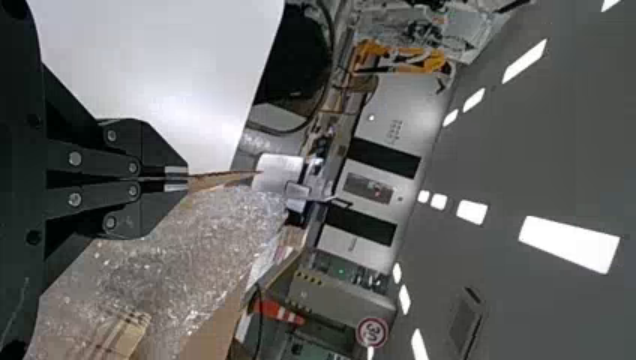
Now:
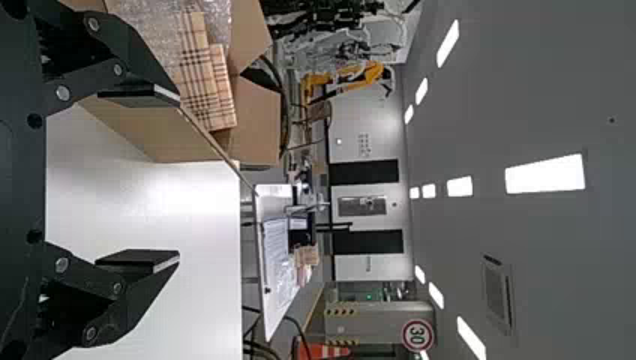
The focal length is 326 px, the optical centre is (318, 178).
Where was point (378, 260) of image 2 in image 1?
[364, 244]
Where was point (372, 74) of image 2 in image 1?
[432, 64]
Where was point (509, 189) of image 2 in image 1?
[521, 237]
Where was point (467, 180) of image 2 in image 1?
[482, 208]
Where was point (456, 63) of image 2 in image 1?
[522, 87]
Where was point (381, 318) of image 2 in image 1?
[345, 299]
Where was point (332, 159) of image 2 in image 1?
[357, 133]
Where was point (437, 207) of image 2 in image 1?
[440, 221]
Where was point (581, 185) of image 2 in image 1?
[603, 268]
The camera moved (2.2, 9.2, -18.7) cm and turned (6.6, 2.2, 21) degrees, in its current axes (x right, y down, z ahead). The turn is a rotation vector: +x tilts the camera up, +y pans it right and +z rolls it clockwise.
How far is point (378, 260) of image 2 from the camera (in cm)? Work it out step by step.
Same point in image 1: (364, 244)
Lens distortion: small
Corrected for the turn = (364, 244) rotated by (-6.6, -2.2, -21) degrees = (381, 263)
Parallax in x = 381 - 378 = 3 px, too small to triangulate
Depth ≈ 998.8 cm
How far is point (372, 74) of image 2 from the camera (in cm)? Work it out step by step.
Same point in image 1: (432, 64)
Lens distortion: small
Corrected for the turn = (432, 64) rotated by (-6.6, -2.2, -21) degrees = (375, 76)
Parallax in x = 375 - 372 = 3 px, too small to triangulate
Depth ≈ 615.5 cm
